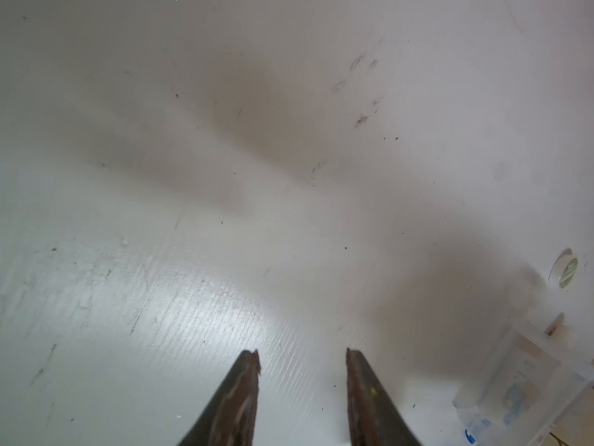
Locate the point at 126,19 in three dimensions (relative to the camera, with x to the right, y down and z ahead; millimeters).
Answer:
(-70, -78, 102)

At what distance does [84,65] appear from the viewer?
101mm

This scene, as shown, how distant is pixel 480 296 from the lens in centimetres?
27.0

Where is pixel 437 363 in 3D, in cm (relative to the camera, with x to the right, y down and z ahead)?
(15.6, 14.6, 27.3)

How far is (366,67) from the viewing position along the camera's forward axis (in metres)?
0.148

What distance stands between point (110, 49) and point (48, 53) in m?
0.020

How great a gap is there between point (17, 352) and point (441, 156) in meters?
0.275

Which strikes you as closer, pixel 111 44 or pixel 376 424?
pixel 376 424

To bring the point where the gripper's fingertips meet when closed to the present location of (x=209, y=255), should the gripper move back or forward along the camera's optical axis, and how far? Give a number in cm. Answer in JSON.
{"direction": "forward", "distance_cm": 4.6}

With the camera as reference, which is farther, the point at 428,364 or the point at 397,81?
the point at 428,364

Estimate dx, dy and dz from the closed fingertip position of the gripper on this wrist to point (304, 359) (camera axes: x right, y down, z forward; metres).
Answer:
(0.004, 0.048, 0.097)

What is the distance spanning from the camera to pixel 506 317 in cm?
30.9

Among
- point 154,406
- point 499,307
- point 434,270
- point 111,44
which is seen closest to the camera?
point 111,44

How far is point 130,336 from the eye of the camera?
137mm

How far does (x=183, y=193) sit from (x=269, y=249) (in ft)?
0.189

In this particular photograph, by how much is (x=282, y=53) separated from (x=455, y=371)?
1.175ft

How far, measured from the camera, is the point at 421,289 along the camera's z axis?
0.225 m

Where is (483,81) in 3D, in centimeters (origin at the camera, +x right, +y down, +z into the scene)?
(14.4, -10.1, 18.7)

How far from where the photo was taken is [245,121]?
0.426 feet

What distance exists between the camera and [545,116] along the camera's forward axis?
22.9 centimetres

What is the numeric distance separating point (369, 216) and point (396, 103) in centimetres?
7.2

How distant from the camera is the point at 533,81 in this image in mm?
209

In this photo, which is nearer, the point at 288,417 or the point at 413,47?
the point at 413,47

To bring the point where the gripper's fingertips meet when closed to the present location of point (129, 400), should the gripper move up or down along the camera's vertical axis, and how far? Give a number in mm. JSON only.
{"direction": "down", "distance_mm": 47}

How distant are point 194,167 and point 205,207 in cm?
2.0

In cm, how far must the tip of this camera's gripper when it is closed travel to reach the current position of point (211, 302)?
7.6

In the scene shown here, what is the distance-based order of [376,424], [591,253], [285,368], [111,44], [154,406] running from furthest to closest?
[591,253] > [285,368] > [154,406] > [111,44] > [376,424]
